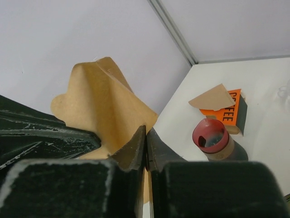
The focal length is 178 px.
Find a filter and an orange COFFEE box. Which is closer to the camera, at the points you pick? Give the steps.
Filter: at (99, 104), depth: about 13.1 cm
Orange COFFEE box: at (232, 109), depth: about 46.1 cm
Compare the depths: 13.1 < 46.1
Closer to the camera: filter
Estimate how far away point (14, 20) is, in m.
0.460
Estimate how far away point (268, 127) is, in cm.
43.1
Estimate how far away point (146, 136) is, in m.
0.128
